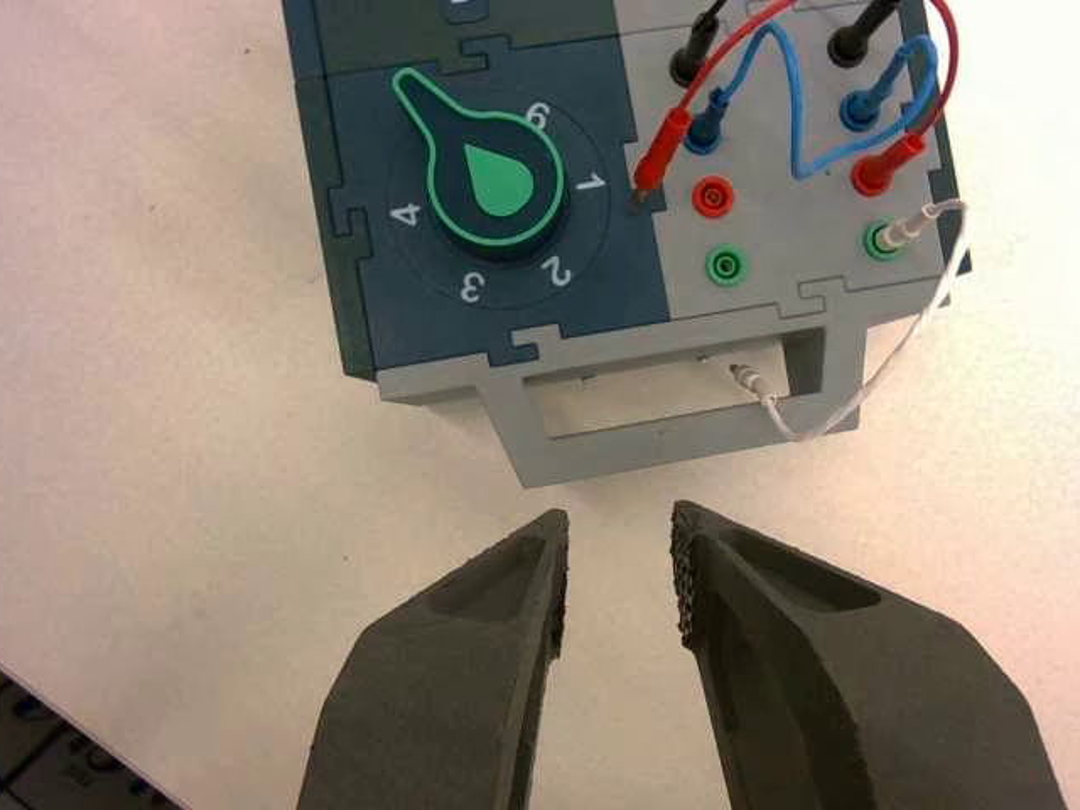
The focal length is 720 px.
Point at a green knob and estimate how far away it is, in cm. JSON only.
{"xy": [496, 176], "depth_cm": 21.5}
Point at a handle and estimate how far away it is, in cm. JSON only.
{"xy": [662, 429], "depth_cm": 23.6}
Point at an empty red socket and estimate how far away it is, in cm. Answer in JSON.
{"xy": [714, 198], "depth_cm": 23.9}
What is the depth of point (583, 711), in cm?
31.7
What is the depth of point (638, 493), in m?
0.32
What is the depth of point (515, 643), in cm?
8.1
